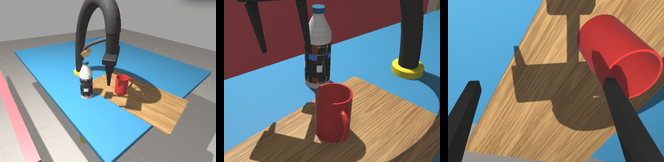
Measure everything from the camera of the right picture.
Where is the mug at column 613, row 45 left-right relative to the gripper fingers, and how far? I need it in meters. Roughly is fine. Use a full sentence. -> Laterally, the mug at column 613, row 45 lies away from the gripper tips by 0.08 meters right.
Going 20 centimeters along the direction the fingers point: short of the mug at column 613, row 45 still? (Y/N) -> N.
